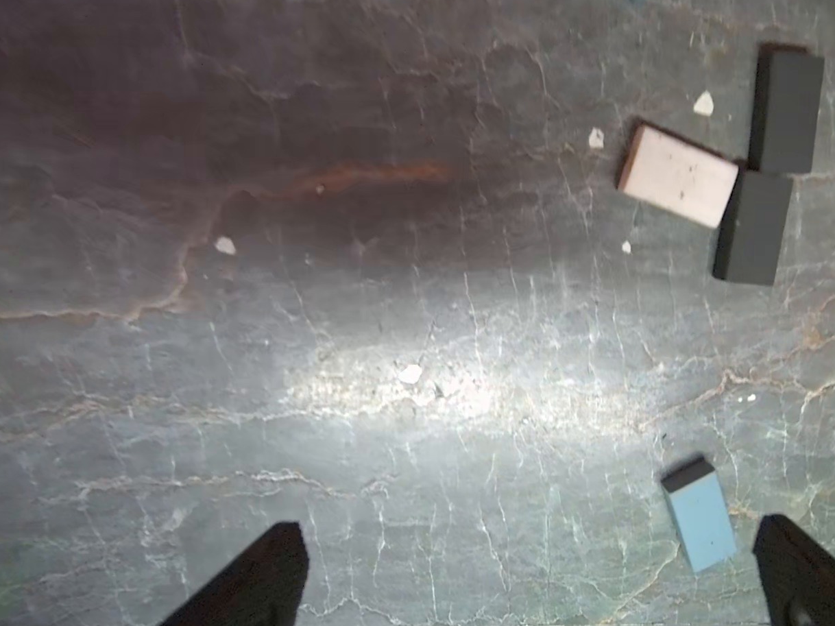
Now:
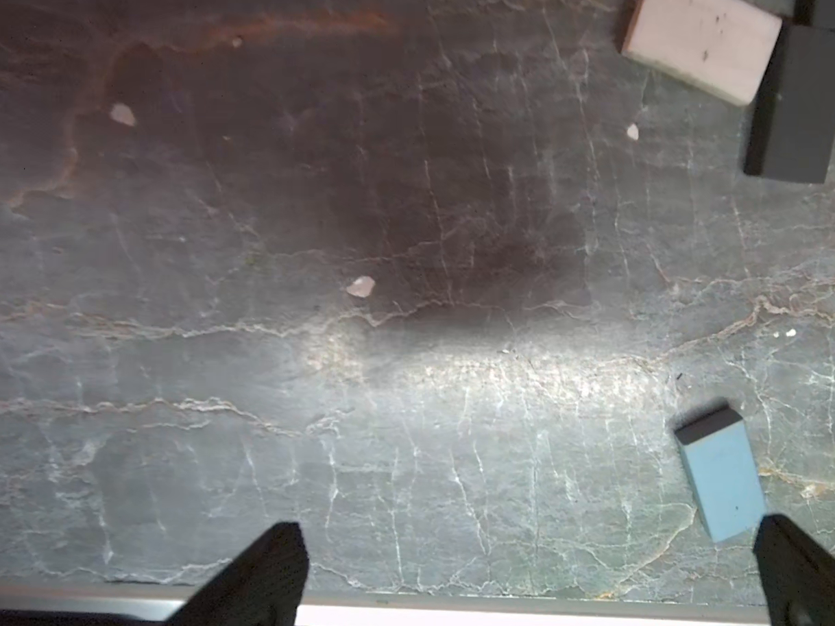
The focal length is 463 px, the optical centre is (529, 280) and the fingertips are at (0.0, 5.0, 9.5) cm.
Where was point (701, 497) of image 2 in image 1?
[683, 534]
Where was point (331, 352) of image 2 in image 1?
[384, 427]
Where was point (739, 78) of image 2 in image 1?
[707, 210]
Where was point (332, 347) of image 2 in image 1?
[384, 423]
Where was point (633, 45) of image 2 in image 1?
[627, 188]
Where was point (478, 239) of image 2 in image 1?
[505, 333]
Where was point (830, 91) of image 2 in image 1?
[776, 217]
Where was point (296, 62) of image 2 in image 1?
[366, 202]
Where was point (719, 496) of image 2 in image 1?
[698, 533]
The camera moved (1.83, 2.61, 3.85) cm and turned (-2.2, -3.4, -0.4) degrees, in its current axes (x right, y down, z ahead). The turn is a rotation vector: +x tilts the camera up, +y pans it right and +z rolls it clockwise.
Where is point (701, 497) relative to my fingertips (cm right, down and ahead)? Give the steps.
Same point in image 1: (683, 534)
Lens distortion: small, but non-square pixels can throw off triangulation
Estimated depth: about 17.8 cm
Right of the camera: about 6.6 cm
Down from the camera: about 7.8 cm
Offset = (right, down, depth) - fingertips = (6.6, 7.8, 17.8) - (0.0, 5.0, 9.5) = (6.6, 2.8, 8.3) cm
Would closing now pinch that exact spot? no
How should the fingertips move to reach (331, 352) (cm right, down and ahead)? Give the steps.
Same point in image 1: (384, 427)
Lens distortion: small
Corrected for the turn = (384, 427) rotated by (2.2, 3.4, 0.4) degrees = (414, 405)
Disparity in x = 414 - 331 = 83 px
Pixels from centre = 414 - 529 = -115 px
Depth = (focal length * move right - pixels from centre * move ahead) / disparity = (463 * 1.83 - (-115) * 3.85) / 83 = (847.29 - (-442.75)) / 83 = 1290.04 / 83 = 15.5 cm
Right of the camera = (x - centre x) * depth / focal length = (331 - 529) * 15.5 / 463 = -6.6 cm
Down from the camera = (y - centre y) * depth / focal length = (352 - 280) * 15.5 / 463 = 2.4 cm
Offset = (right, down, depth) - fingertips = (-6.6, 2.4, 15.5) - (0.0, 5.0, 9.5) = (-6.6, -2.6, 6.0) cm
Would closing now pinch that exact spot? no
